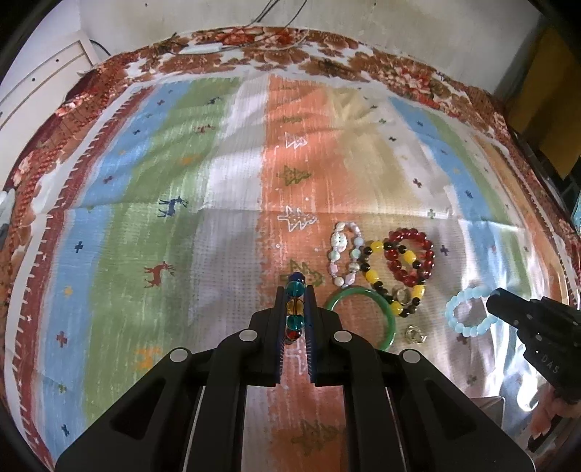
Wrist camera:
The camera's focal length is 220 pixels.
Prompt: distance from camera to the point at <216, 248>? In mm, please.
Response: It's 210mm away.

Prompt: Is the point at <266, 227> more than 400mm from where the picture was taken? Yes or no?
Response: no

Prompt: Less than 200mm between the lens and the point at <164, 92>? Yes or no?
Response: no

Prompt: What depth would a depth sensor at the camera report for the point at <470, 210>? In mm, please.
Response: 298mm, roughly.

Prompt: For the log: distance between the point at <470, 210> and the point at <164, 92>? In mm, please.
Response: It's about 675mm.

